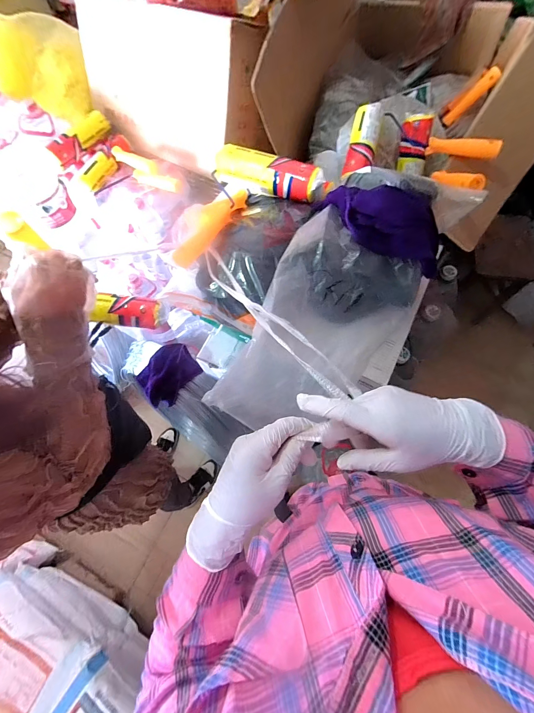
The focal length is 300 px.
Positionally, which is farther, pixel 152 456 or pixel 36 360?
pixel 152 456

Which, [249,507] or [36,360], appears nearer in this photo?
[249,507]

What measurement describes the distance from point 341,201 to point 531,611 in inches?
21.69

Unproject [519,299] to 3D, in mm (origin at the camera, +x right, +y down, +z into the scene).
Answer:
(1319, -299, 1544)

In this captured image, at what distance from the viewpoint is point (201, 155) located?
32.61 inches

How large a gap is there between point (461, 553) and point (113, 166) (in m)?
1.166

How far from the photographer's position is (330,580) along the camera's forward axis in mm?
241

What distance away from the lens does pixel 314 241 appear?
0.501m

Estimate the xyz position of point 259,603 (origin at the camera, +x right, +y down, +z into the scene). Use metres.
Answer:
(-0.007, 0.211, 0.253)

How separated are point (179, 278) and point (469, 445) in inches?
21.42

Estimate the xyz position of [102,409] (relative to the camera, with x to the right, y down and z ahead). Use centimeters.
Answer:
(-26.4, 8.6, 47.4)

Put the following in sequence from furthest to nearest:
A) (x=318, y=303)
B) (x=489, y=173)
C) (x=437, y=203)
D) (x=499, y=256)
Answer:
(x=499, y=256)
(x=489, y=173)
(x=437, y=203)
(x=318, y=303)

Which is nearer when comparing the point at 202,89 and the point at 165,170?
the point at 202,89

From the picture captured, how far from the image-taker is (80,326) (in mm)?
412

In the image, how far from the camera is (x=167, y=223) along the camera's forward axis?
0.946 metres

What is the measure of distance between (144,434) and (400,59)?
1.276 m

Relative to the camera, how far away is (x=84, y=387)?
42.3cm

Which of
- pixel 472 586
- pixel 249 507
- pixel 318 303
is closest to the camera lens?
pixel 472 586

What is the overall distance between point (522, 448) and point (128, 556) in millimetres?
1497

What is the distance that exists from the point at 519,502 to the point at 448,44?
1.164 m

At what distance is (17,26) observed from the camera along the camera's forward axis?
87.8 centimetres

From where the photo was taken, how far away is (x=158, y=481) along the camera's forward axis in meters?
0.719

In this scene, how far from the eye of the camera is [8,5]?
151.0 cm
